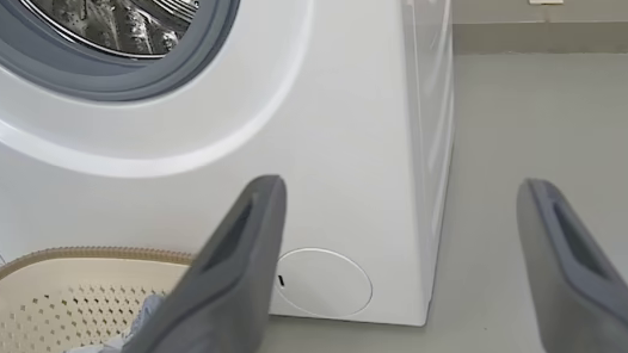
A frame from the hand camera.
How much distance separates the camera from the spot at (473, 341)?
about 62.3 cm

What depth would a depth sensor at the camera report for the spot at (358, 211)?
about 54.9 cm

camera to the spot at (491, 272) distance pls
about 69.3 cm

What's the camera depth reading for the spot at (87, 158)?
about 62.2 cm

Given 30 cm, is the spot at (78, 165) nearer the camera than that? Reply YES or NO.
NO

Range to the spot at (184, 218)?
about 61.9 cm

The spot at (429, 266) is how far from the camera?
about 63.1 cm

